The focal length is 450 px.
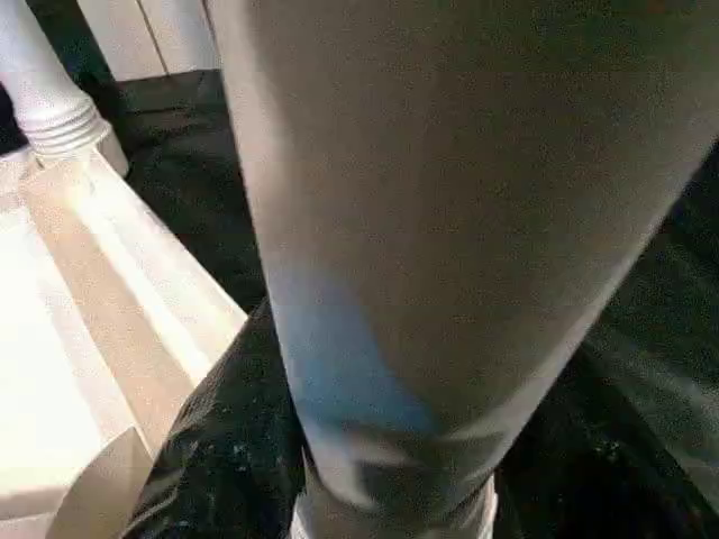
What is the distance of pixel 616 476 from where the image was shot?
0.204 feet

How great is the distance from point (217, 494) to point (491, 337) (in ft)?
0.138

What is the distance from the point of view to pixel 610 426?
0.215 ft

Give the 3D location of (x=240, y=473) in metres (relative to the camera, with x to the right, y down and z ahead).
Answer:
(-0.017, 0.029, 0.064)

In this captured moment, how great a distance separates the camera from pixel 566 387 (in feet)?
0.235

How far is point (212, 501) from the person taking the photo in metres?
0.059

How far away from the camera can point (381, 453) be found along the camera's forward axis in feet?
0.241

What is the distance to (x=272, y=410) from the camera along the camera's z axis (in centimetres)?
7.2

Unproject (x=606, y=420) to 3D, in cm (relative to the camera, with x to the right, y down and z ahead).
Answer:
(3.7, 2.2, 6.6)

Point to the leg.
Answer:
(449, 224)

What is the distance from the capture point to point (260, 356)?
0.078 meters

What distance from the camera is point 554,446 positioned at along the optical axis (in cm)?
7.2
